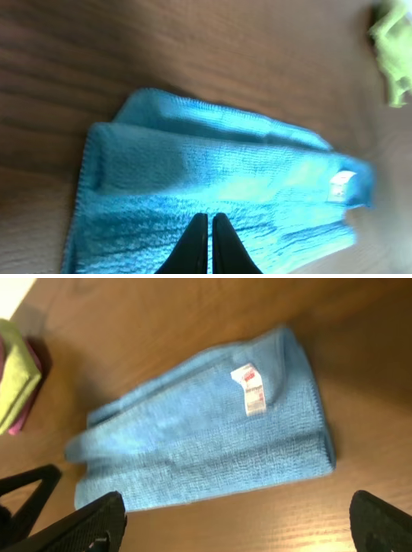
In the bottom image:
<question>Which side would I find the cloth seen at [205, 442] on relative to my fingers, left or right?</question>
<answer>Left</answer>
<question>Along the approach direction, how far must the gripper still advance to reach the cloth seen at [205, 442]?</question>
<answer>~12 centimetres</answer>
